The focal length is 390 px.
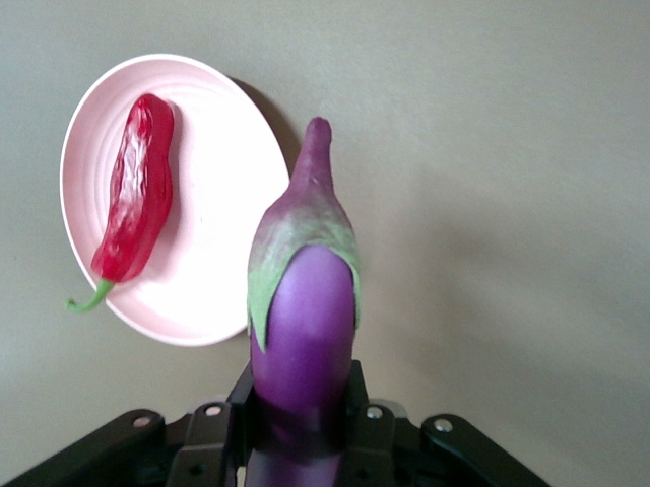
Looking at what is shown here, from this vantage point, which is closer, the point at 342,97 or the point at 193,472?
the point at 193,472

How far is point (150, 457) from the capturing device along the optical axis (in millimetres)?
105

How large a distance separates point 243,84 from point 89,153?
0.444 ft

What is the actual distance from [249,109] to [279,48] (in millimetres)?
45

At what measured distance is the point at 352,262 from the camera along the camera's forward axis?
0.113 meters

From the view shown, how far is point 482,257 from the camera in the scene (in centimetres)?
22.8

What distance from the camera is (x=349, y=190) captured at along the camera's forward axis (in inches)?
9.77

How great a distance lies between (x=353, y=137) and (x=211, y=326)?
16.4 centimetres

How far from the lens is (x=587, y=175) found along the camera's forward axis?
20.3cm

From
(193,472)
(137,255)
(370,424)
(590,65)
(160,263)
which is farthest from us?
(160,263)

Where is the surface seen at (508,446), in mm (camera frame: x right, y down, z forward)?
(112, 124, 243)

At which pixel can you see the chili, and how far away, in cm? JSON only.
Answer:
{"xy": [133, 191], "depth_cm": 26.2}

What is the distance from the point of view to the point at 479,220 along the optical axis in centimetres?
22.5

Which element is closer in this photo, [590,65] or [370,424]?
[370,424]

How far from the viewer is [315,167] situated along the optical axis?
0.123m

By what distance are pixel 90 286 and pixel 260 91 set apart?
0.233 m

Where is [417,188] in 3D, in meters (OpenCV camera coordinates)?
(0.053, -0.035, 0.234)

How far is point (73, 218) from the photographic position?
30.5cm
